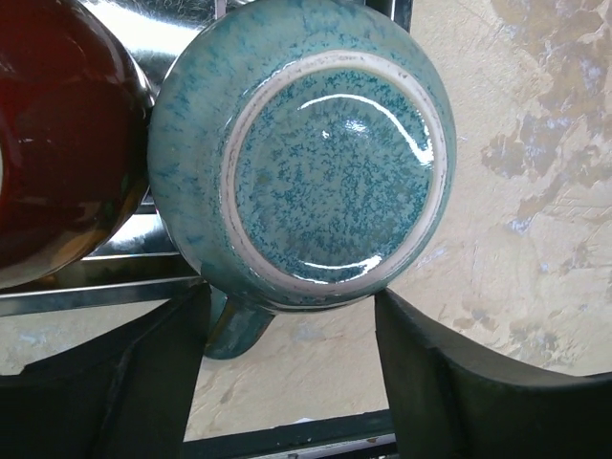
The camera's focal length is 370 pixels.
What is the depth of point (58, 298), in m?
0.17
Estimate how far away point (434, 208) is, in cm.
11.9
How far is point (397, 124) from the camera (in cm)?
10.6
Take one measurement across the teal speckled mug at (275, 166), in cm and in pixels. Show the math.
Physical size ≈ 9.2 cm
Edge pixels: (157, 208), (449, 107)
Size in the image = sqrt((449 - 157)^2 + (208 - 107)^2) = 309 px
